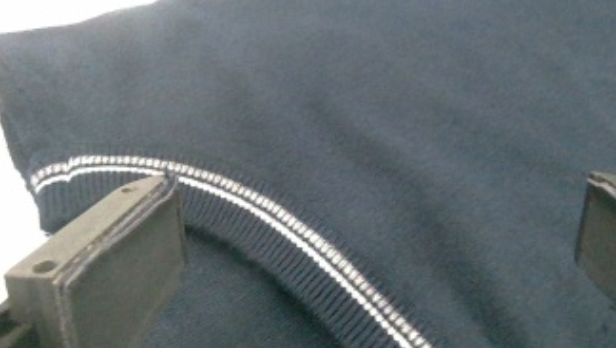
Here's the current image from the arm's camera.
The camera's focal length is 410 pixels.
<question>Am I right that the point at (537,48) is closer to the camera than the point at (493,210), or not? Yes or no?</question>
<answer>No</answer>
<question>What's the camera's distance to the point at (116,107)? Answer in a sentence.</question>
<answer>The point at (116,107) sits about 18.2 cm away.</answer>
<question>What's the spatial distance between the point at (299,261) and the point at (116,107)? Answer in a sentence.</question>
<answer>It comes to 10.6 cm.</answer>
